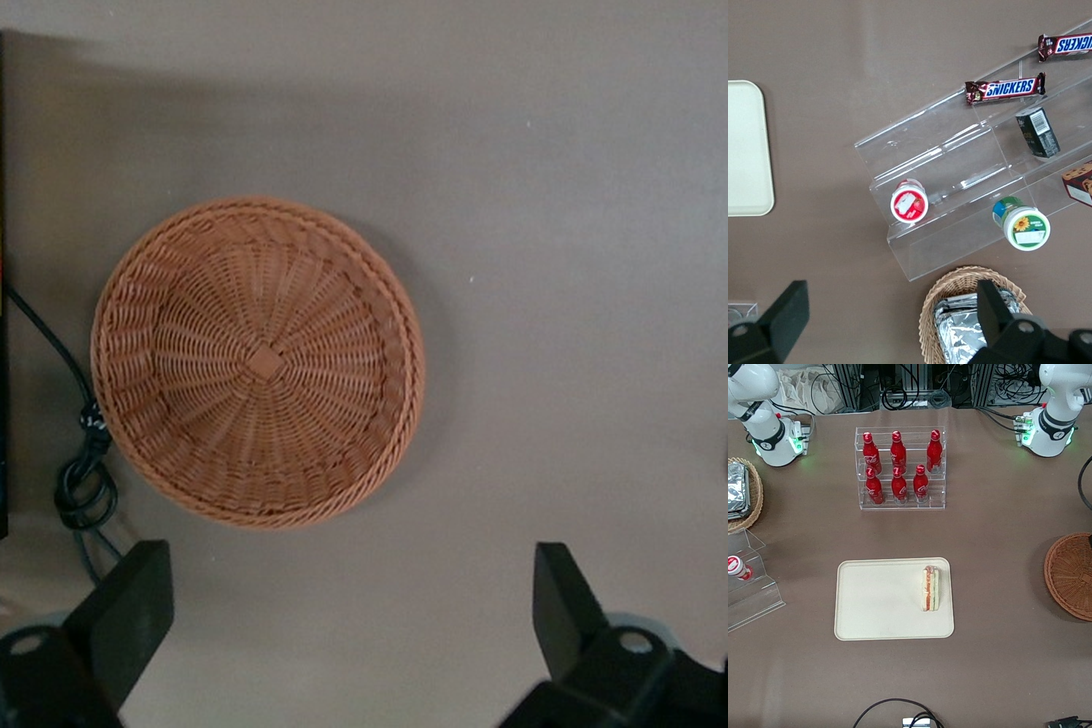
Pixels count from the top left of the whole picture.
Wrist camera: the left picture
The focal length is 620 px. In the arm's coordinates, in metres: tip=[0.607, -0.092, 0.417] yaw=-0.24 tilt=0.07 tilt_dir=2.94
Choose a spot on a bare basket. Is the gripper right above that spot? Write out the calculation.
Bare basket: at (260, 365)
Spot straight below the gripper: (414, 345)
Error right in the image ≈ -0.144 m
Error up in the image ≈ -0.024 m
Image right, in the arm's axes = (cos(yaw), sin(yaw)) = (cos(-0.24), sin(-0.24)) = (0.971, -0.238)
Image up, in the arm's axes = (-sin(yaw), cos(yaw)) = (0.238, 0.971)
Move = error right × image right + error up × image up = -0.144 × (0.971, -0.238) + (-0.024) × (0.238, 0.971) = (-0.146, 0.011) m
Goal = tip + move = (0.607, -0.092) + (-0.146, 0.011) = (0.461, -0.081) m
Length of the move = √((-0.146)² + 0.011²) = 0.146 m
Lined up (within 0.02 m)? 0.146 ≥ 0.02, so no
